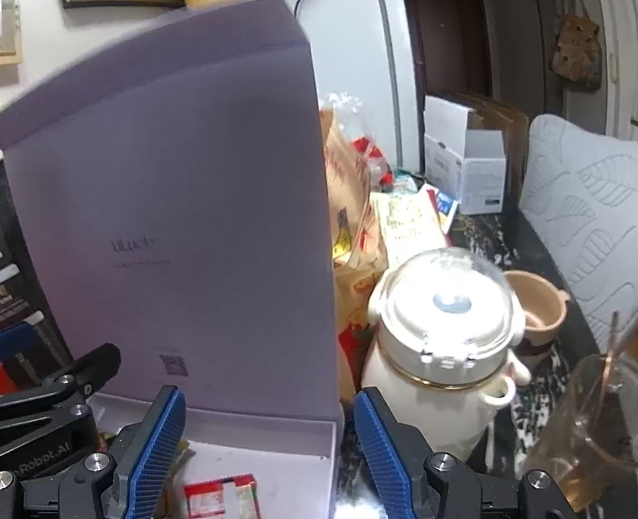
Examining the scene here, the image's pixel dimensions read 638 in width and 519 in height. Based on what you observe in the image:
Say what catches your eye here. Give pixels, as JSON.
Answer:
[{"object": "pale lilac cardboard box", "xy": [323, 480]}]

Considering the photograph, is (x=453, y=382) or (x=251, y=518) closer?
(x=453, y=382)

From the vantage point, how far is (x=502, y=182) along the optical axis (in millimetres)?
554

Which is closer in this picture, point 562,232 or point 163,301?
point 163,301

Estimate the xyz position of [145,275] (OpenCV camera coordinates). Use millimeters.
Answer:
(-101, 8, 186)

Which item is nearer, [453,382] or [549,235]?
[453,382]

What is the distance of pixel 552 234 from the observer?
1.650 feet

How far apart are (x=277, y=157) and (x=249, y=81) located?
0.037 meters

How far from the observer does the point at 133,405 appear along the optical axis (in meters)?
0.240

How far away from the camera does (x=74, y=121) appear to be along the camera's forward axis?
0.149 metres

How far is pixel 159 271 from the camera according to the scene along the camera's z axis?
184 millimetres

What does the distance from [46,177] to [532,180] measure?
0.721 meters

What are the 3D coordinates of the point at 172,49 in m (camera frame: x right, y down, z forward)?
(-0.053, -0.086, 0.111)

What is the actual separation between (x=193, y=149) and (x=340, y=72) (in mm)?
694

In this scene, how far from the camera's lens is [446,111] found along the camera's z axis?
0.571 metres

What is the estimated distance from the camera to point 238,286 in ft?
0.597

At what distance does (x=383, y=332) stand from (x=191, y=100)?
0.498ft

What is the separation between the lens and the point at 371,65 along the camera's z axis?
0.703m
